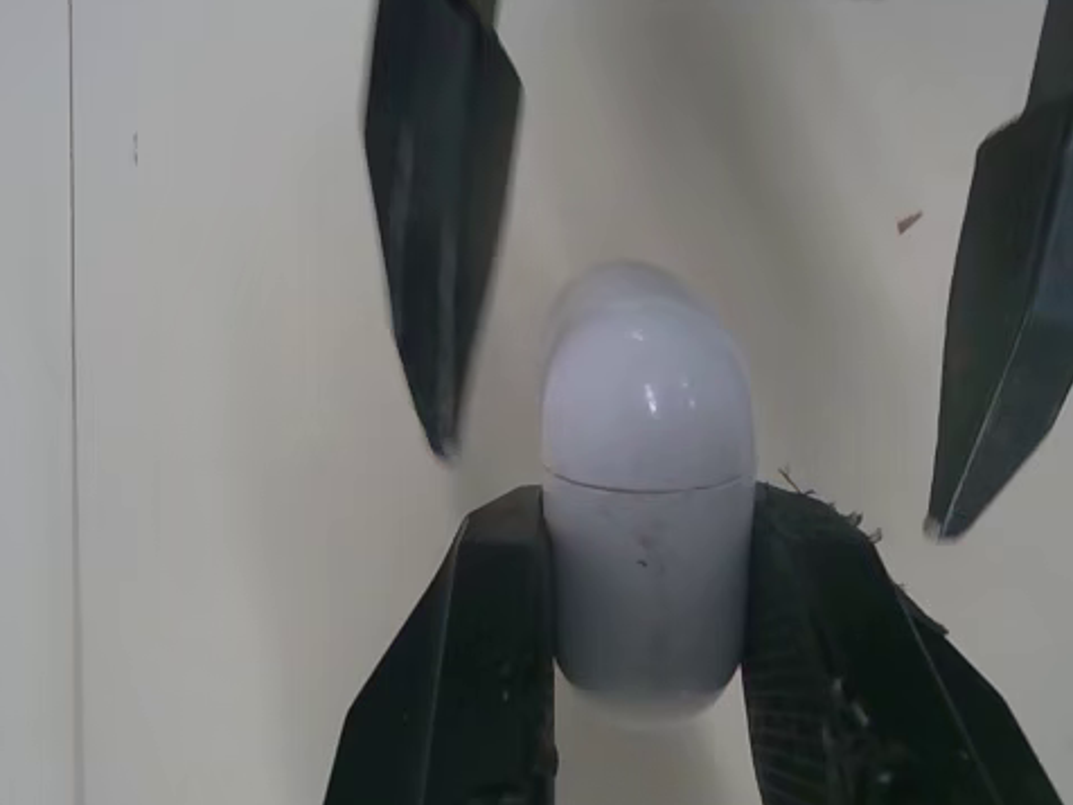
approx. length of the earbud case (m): 0.042
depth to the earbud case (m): 0.076
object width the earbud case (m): 0.019
